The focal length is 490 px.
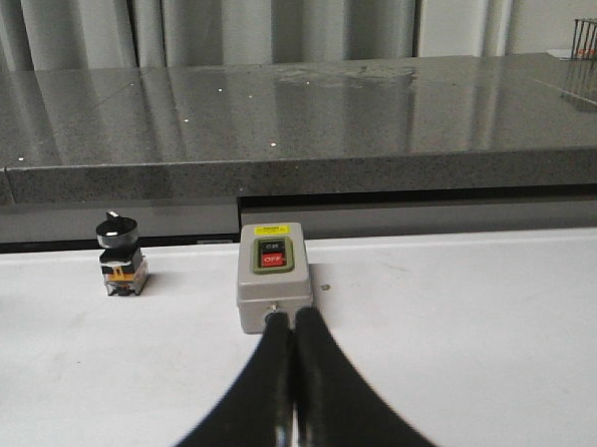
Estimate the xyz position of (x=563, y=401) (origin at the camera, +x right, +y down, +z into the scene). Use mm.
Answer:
(174, 117, 333)

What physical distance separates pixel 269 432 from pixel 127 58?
3.584 ft

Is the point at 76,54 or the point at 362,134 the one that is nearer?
the point at 362,134

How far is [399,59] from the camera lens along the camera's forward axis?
41.62 inches

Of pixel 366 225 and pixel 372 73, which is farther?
pixel 372 73

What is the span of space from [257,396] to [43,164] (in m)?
0.49

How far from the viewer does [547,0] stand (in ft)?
3.40

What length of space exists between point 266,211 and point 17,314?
25.0 centimetres

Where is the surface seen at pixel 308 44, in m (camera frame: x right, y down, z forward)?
(0.022, -0.400, 1.100)

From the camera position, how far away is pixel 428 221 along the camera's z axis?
54.4 cm

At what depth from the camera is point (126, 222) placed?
438 mm

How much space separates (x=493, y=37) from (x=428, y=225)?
701mm

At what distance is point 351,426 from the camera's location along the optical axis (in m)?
0.07

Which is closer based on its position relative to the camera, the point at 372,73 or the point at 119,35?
the point at 372,73

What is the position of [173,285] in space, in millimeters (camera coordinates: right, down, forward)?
(-119, 58, 467)

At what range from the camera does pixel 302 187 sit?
50.6 centimetres

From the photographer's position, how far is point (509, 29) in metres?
1.05

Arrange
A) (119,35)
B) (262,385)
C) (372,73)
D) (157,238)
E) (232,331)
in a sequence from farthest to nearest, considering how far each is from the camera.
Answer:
(119,35) → (372,73) → (157,238) → (232,331) → (262,385)

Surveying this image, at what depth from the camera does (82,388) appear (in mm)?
353

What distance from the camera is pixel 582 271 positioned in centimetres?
47.4

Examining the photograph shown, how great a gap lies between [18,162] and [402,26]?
0.81 m

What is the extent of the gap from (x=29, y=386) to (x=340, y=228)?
32.4 cm

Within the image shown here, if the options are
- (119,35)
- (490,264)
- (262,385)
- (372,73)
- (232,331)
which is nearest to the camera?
(262,385)
